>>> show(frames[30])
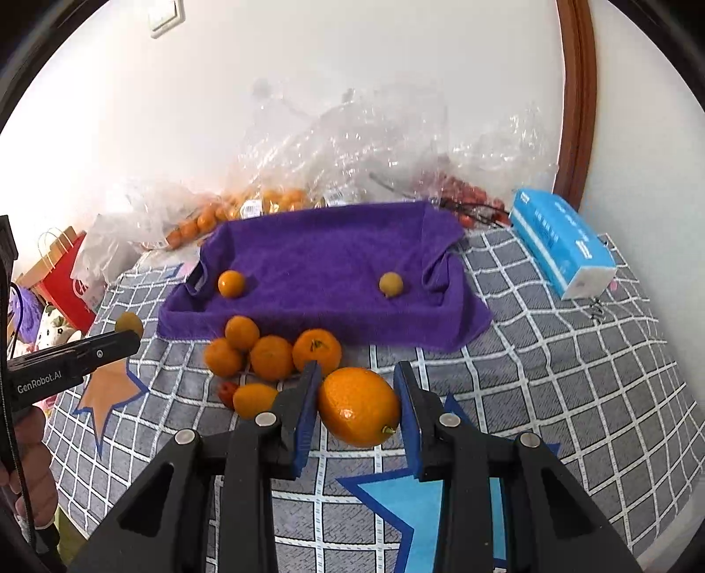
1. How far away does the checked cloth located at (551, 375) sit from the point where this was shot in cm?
19.3
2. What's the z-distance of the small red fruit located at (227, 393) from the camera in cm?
21.3
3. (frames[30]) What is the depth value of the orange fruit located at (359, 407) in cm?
8.9
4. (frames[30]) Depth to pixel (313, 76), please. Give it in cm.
35.4
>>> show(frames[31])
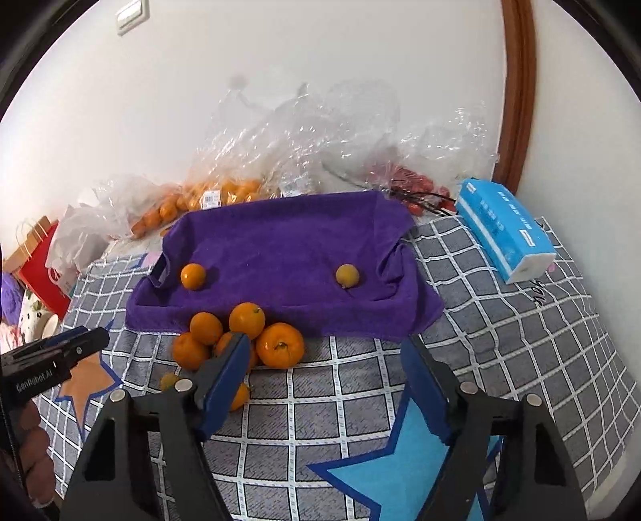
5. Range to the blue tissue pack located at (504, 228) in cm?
23.7
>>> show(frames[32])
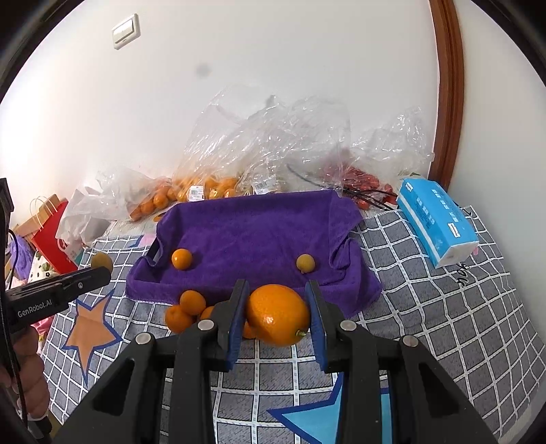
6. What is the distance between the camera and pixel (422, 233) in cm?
27.5
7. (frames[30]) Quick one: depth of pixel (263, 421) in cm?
7.2
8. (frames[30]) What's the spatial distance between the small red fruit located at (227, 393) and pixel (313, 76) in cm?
49.8
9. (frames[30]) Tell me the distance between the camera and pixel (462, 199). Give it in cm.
38.0
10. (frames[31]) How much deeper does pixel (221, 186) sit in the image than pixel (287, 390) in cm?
20.7
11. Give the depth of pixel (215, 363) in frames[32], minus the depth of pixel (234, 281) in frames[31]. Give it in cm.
-23.5
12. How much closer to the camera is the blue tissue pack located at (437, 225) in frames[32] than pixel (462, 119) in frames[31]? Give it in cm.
8.5
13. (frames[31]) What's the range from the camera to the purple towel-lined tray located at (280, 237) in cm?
34.8
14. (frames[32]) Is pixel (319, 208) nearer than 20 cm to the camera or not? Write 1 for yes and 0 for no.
0
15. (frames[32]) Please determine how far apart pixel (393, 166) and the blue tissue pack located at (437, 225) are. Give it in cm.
21.6
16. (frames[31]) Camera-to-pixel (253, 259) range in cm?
32.2
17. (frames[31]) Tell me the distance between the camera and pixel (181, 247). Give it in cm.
33.1
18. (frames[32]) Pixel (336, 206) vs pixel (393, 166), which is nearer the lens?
pixel (336, 206)
